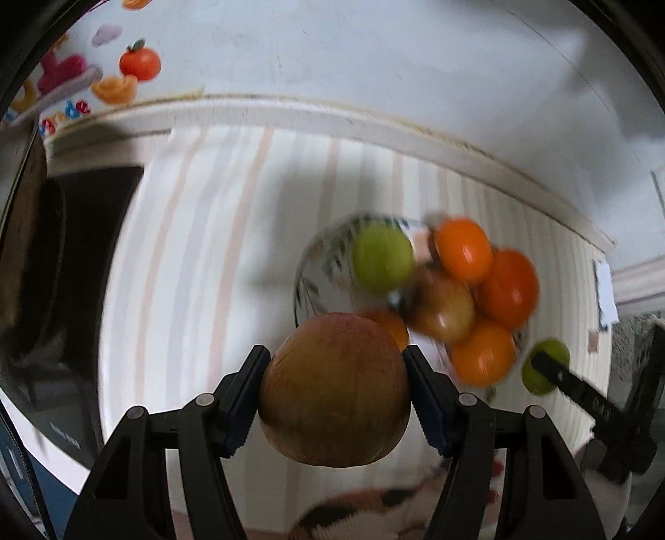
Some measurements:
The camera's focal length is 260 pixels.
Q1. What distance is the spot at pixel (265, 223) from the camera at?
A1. 0.236 metres.

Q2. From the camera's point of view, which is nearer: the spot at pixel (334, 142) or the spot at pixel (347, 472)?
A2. The spot at pixel (347, 472).

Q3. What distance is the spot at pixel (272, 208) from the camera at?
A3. 0.240 metres.

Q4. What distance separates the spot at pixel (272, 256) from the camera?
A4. 0.231 metres.

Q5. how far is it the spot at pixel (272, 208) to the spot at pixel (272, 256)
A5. 0.050 metres.

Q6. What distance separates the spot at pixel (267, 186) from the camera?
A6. 0.243 metres.

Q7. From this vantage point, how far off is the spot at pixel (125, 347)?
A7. 0.187 metres.

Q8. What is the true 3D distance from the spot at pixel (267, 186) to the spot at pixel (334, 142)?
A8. 0.099 metres.

